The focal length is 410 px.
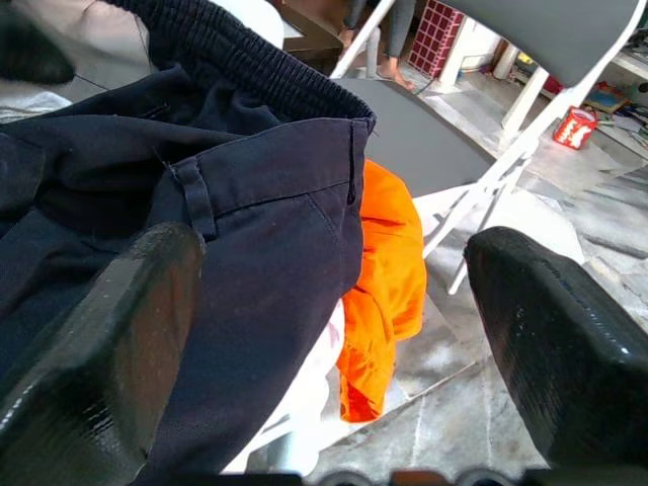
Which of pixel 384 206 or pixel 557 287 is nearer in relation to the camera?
pixel 557 287

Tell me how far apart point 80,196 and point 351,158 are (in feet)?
0.449

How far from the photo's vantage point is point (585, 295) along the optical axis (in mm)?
66

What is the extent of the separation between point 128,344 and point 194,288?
1.45 inches

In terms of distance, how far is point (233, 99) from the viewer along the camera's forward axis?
0.813ft

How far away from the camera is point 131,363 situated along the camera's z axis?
65 mm

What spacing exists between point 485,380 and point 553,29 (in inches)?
27.34

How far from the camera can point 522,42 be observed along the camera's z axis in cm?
67.2

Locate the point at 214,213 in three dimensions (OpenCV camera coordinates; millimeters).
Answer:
(-49, -12, 182)

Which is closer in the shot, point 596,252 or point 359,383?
point 359,383

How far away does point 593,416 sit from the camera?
0.061 meters

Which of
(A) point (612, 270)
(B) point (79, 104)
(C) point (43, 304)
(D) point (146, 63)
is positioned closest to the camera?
(C) point (43, 304)

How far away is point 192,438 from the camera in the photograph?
0.489ft

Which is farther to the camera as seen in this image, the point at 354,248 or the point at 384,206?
the point at 384,206

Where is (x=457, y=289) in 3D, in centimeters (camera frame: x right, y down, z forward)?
(34.3, 12.8, 106.7)

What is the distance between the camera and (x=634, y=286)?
122.5cm

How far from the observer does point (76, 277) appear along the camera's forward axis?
0.171 m

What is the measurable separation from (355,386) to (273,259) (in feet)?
0.330

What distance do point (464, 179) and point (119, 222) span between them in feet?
1.993

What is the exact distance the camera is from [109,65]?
25.5 cm

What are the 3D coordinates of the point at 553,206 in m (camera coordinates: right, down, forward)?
(0.794, -0.117, 1.426)

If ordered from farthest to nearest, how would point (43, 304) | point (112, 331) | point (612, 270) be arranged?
point (612, 270), point (43, 304), point (112, 331)
